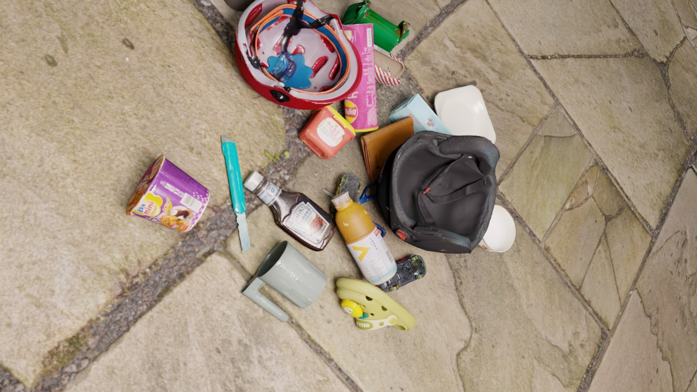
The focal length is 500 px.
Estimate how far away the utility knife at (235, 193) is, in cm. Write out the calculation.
Edges: (226, 136), (247, 249)
Physical size across the line of sight ≈ 21.4 cm
Size in pixels = √((247 - 226)² + (249 - 136)²) = 115 px
Depth = focal length × physical size / size in pixels = 500 × 21.4 / 115 = 93.0 cm
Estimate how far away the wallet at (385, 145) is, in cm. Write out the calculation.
Edges: (411, 117), (367, 173)
Physical size across the line of sight ≈ 15.6 cm
Size in pixels = √((411 - 367)² + (173 - 117)²) = 71 px
Depth = focal length × physical size / size in pixels = 500 × 15.6 / 71 = 109.9 cm
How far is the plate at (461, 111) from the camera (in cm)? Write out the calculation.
Edges: (472, 85), (493, 143)
Physical size across the line of sight ≈ 15.1 cm
Size in pixels = √((493 - 472)² + (143 - 85)²) = 62 px
Depth = focal length × physical size / size in pixels = 500 × 15.1 / 62 = 121.8 cm
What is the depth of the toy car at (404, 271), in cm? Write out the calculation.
Edges: (377, 285), (425, 263)
Physical size across the line of sight ≈ 11.0 cm
Size in pixels = √((425 - 377)² + (285 - 263)²) = 53 px
Depth = focal length × physical size / size in pixels = 500 × 11.0 / 53 = 103.8 cm
